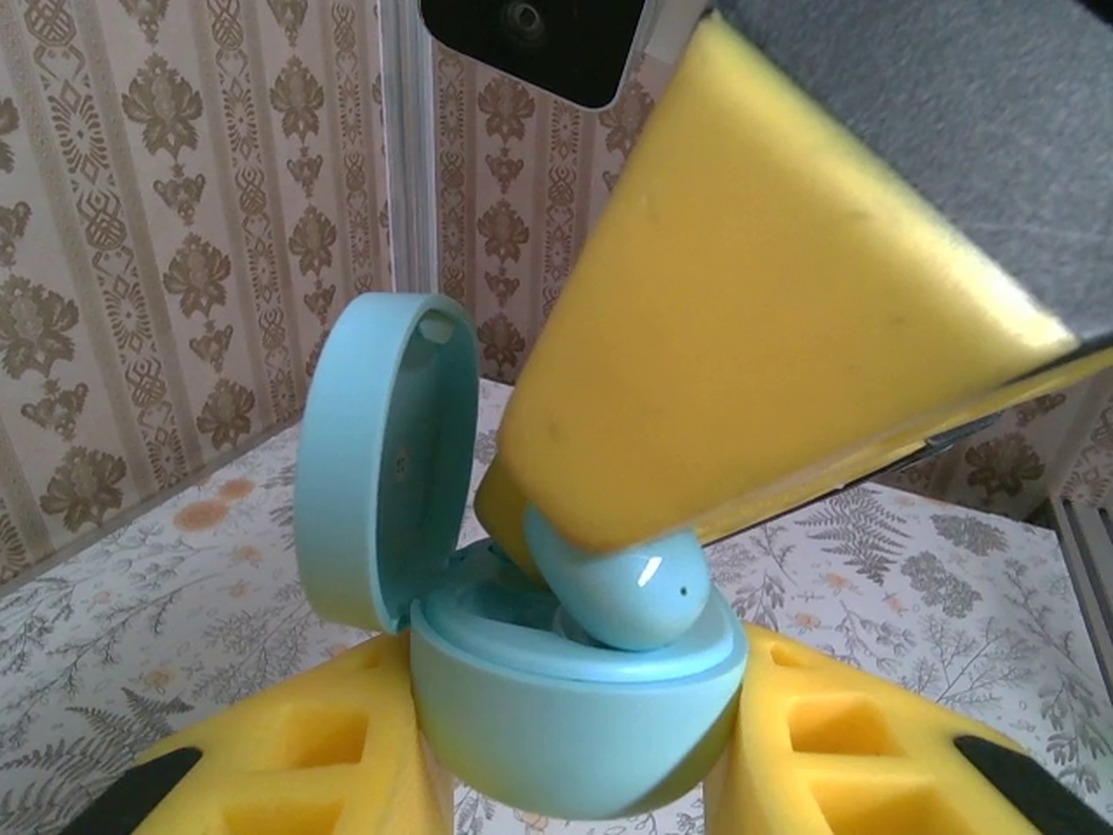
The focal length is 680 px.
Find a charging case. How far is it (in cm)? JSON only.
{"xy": [574, 705], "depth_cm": 6.1}
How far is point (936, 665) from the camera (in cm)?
46.1
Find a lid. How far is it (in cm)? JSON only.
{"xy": [374, 461], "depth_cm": 6.1}
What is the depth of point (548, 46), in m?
0.124
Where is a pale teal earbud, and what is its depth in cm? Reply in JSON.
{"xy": [618, 592], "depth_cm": 6.2}
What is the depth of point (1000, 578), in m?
0.542
